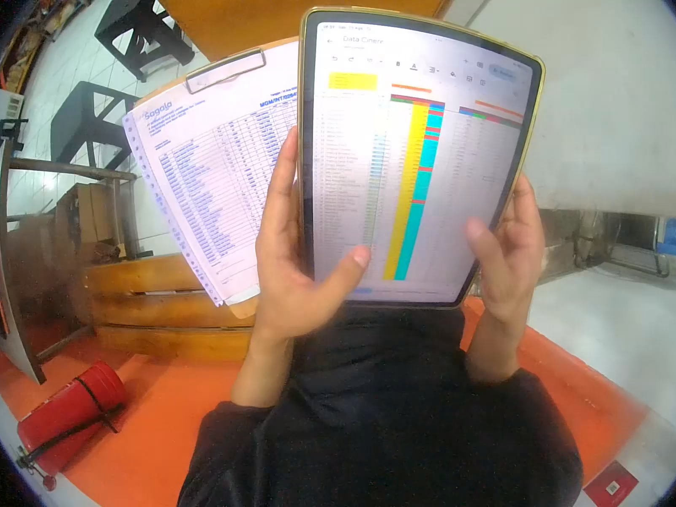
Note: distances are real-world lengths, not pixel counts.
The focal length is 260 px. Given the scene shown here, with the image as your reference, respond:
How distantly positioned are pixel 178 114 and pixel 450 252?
0.319 metres

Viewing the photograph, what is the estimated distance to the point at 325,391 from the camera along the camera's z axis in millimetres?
298

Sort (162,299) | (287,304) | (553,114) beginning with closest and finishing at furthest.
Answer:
(287,304), (553,114), (162,299)

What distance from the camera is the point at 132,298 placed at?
0.606m

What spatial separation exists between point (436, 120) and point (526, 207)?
0.336ft

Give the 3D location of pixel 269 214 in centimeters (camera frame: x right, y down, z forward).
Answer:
(-4.8, -2.7, 17.6)

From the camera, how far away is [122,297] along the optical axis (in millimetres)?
595

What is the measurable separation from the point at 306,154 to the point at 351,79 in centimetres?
5.9

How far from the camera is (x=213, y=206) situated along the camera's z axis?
28.9cm

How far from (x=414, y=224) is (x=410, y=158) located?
0.180 feet

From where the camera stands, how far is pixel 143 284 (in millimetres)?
591

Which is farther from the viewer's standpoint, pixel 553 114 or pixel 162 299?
pixel 162 299

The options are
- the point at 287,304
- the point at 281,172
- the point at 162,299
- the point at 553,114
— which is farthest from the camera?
the point at 162,299

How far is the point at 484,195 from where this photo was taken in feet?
0.580

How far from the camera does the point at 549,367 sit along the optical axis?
41.6cm

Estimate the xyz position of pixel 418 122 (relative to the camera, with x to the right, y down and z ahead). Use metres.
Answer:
(0.051, -0.085, 0.147)

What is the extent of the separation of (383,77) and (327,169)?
0.242 feet

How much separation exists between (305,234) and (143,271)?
638 millimetres

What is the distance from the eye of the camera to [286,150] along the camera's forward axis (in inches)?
6.46

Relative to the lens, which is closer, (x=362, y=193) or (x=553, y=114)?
(x=362, y=193)

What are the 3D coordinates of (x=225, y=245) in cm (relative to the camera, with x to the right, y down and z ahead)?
(-14.6, -0.9, 31.4)

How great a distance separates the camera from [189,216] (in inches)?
11.09
